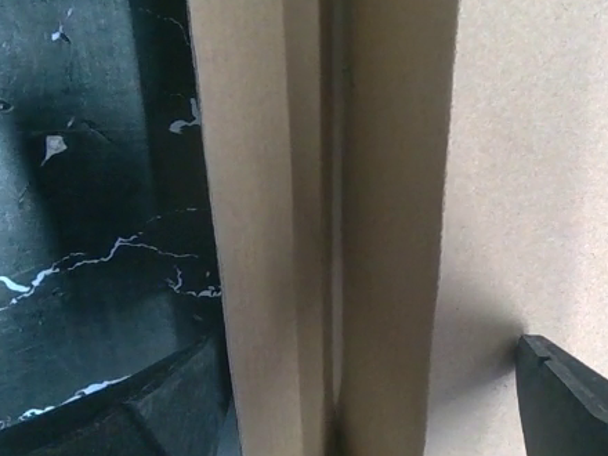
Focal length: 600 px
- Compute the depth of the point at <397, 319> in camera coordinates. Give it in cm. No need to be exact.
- Roughly 14 cm from the viewpoint.
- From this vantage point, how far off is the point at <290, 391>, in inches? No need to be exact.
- I'd estimate 6 in.
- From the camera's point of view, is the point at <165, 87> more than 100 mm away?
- Yep.
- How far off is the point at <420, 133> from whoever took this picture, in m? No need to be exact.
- Somewhere near 0.12 m.
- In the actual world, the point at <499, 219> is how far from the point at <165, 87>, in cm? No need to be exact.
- Looks like 9 cm.
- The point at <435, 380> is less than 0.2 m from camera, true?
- Yep.
